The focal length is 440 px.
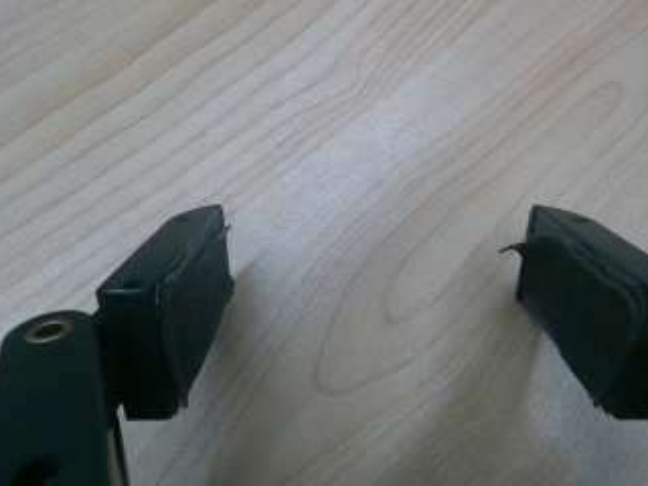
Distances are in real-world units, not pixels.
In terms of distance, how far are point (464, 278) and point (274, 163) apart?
60mm

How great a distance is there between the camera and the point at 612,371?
66 mm

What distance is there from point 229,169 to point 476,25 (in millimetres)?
97

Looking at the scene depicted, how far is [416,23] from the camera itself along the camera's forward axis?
148mm

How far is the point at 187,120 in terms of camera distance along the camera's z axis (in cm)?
13.3

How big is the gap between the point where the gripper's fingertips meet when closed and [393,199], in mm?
16

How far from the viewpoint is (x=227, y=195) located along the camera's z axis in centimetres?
12.0

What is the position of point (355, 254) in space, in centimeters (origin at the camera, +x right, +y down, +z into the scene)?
(0.8, 0.3, 11.1)

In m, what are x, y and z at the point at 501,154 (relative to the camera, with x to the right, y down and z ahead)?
(0.050, -0.025, 0.123)

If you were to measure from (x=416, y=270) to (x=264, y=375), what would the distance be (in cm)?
4.4

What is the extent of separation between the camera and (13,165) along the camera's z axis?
128 mm

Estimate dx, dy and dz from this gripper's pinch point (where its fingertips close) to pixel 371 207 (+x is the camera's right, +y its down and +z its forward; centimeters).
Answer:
(-0.2, -1.1, 0.6)

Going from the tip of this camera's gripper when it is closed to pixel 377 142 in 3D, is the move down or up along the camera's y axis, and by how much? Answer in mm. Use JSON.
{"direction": "up", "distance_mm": 31}

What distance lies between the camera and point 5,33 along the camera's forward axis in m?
0.153

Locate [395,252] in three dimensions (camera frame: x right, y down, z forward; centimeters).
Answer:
(1.8, 0.2, 11.1)

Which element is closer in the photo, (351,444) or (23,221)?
(351,444)

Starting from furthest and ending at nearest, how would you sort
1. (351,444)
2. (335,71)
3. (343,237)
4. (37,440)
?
1. (335,71)
2. (343,237)
3. (351,444)
4. (37,440)

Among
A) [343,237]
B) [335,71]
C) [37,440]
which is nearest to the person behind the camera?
[37,440]

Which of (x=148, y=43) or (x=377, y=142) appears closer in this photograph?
(x=377, y=142)

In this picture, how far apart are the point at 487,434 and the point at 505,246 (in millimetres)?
46

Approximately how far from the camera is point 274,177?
0.401 feet

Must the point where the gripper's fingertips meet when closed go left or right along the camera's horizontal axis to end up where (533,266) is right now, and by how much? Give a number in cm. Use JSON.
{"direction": "right", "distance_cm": 2.8}

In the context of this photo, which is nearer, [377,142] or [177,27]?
[377,142]

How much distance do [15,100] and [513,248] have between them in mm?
152

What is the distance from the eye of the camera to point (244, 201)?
119mm

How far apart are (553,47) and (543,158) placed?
0.047 m

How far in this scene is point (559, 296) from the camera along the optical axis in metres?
0.079
